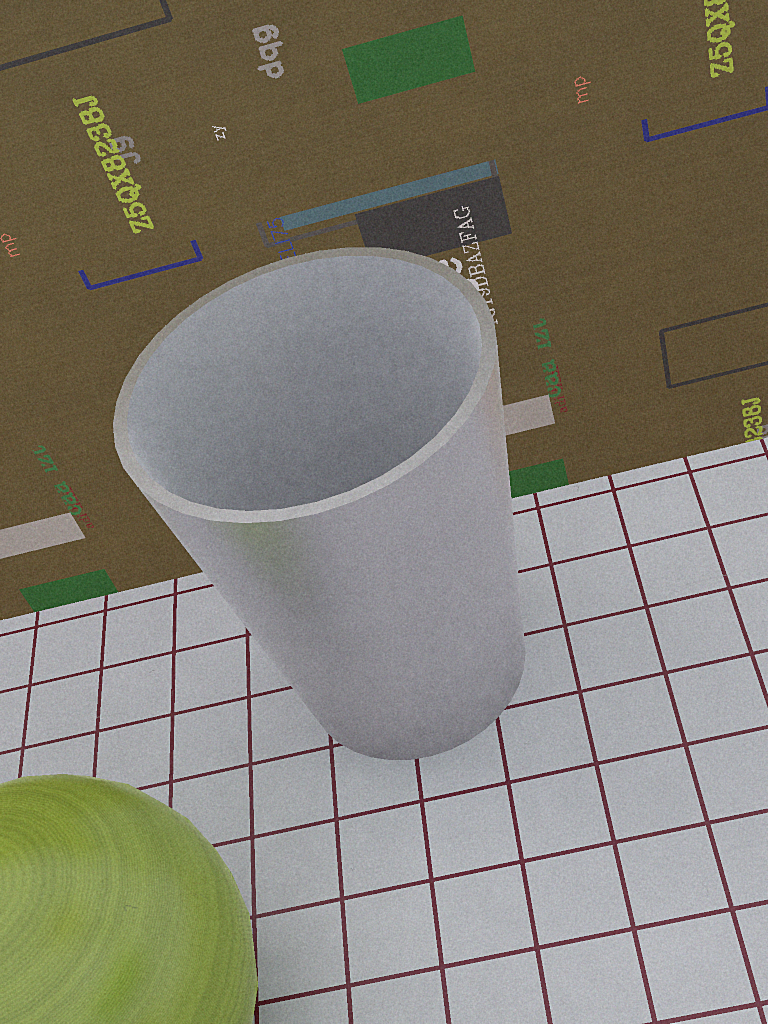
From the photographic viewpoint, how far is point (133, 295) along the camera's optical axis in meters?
0.739

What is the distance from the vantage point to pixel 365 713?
0.321 m

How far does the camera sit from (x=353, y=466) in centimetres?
34.8

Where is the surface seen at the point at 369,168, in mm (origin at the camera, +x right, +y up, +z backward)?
(-7, 169, -697)

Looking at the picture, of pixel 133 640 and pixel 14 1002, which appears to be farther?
pixel 133 640

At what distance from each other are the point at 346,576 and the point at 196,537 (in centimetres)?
3.0

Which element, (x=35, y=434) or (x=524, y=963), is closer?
(x=524, y=963)

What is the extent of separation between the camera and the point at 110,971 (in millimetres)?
247

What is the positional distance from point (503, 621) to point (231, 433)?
0.076 meters

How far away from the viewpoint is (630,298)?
2.522 ft

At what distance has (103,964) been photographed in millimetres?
247

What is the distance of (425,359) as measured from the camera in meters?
0.320

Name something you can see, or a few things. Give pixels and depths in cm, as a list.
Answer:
- cup (322, 420): 33.9 cm

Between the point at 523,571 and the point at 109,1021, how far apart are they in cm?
16.7

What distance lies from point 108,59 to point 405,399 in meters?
0.383

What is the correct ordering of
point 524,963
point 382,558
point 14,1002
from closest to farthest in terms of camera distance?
point 14,1002 < point 382,558 < point 524,963

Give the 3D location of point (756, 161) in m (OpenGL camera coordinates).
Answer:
(0.187, 0.176, -0.713)

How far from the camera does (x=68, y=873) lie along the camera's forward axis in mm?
255
